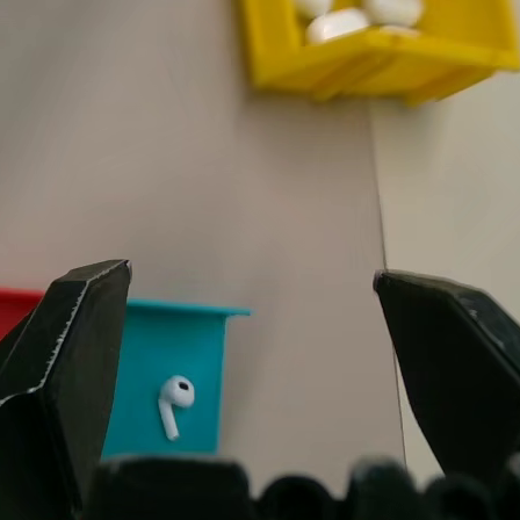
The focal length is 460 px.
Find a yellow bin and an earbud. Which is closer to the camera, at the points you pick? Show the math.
Yellow bin: pixel (384, 60), depth ≈ 25.7 cm
Earbud: pixel (170, 405), depth ≈ 22.7 cm
Depths: 22.7 < 25.7
Answer: earbud
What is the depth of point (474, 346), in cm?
6.7
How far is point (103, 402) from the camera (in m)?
0.078
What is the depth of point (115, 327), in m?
0.089
